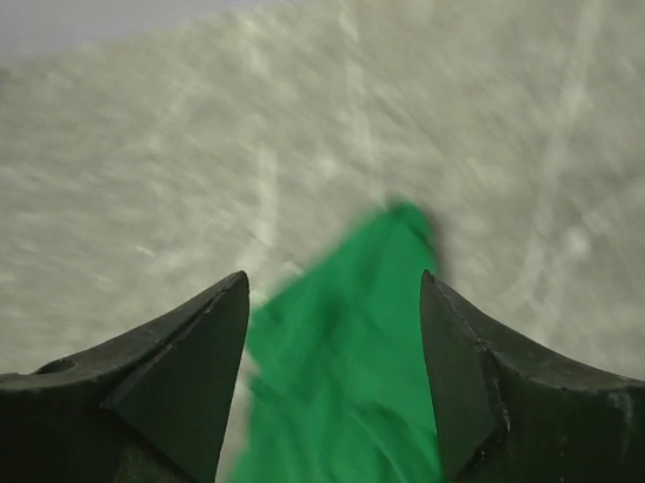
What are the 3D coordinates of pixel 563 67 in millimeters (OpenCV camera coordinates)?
(197, -143, 362)

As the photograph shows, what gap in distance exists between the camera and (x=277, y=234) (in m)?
0.438

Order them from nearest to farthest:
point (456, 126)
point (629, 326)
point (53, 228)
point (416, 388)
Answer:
point (629, 326), point (416, 388), point (456, 126), point (53, 228)

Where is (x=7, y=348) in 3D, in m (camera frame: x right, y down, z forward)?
(-0.361, 0.123, 0.551)

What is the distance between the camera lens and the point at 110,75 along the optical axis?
1.916 feet

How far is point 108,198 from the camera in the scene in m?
0.538

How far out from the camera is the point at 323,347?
0.392 m

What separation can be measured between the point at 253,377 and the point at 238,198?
173 mm

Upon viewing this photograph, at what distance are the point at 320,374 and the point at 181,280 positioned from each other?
177mm

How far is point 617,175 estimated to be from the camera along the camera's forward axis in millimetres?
330

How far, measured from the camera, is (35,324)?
54.2 centimetres

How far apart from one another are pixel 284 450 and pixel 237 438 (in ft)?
0.158

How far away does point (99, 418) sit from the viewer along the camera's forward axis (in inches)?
2.55

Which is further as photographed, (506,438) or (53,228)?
(53,228)

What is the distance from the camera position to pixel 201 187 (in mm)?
487

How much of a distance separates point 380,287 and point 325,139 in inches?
6.03

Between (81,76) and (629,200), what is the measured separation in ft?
2.078

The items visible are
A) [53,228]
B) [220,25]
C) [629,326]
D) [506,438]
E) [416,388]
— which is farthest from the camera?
[53,228]

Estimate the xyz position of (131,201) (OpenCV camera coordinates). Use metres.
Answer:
(-0.212, -0.045, 0.523)

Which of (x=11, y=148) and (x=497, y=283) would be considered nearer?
(x=497, y=283)

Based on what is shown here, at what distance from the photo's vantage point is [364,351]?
0.379 metres

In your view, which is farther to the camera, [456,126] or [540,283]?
[456,126]

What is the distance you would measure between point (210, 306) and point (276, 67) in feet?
1.372
